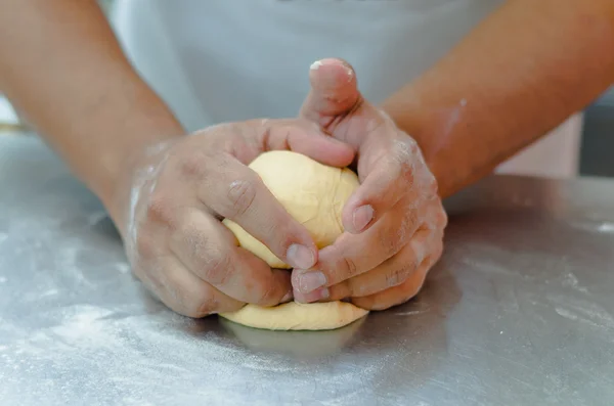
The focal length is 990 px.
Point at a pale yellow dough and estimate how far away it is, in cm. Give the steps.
Location: (322, 223)
Endpoints: (294, 329), (304, 155)
Span in the image = √((304 - 294)² + (329 - 155)²) = 174 px
Physical span ≈ 10.5 cm
Depth = focal length · physical span / span in the image = 990 · 10.5 / 174 = 59.7 cm
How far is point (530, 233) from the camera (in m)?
0.732
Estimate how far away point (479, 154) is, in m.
0.713
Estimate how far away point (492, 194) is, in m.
0.821
